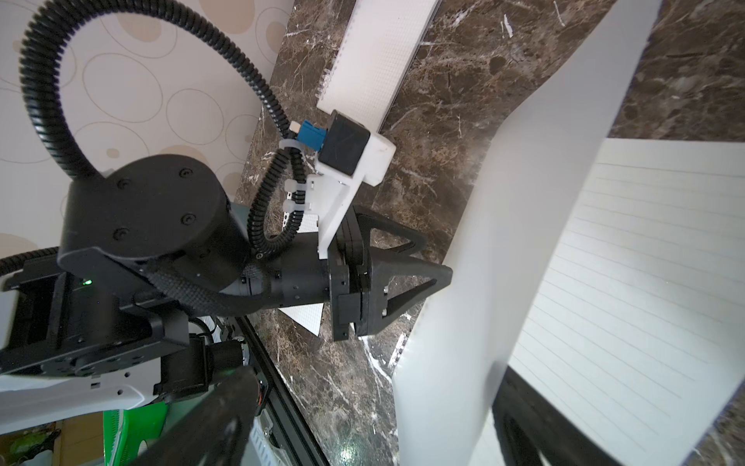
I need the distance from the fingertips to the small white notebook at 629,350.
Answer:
7.8 inches away.
